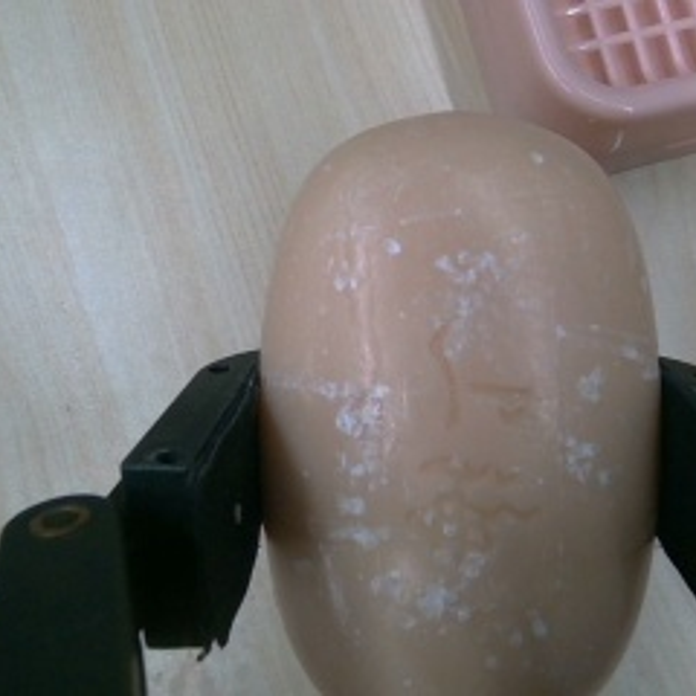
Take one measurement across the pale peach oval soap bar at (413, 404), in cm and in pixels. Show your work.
Actual size ≈ 4.8 cm
Edges: (265, 404), (656, 404)
Apparent size = 656 - 265 = 391 px
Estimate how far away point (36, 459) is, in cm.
15.5
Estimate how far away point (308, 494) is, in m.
0.073
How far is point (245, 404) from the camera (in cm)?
7.8
